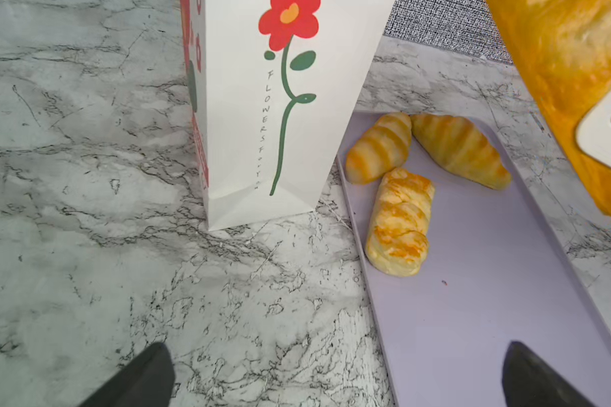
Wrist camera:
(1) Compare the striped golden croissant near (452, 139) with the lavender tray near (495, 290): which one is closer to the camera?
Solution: It looks like the lavender tray is nearer.
